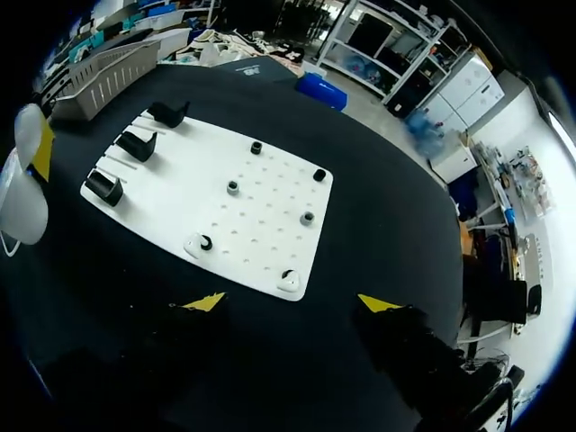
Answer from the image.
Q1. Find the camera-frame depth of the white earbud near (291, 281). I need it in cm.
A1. about 15.9 centimetres

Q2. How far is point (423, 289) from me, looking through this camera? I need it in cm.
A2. about 23.2 centimetres

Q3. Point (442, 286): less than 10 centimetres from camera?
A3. no

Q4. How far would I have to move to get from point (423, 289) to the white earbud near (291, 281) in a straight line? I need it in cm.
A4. about 22.3 centimetres

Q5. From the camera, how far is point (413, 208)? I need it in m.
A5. about 0.283 metres

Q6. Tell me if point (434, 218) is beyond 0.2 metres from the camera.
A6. yes

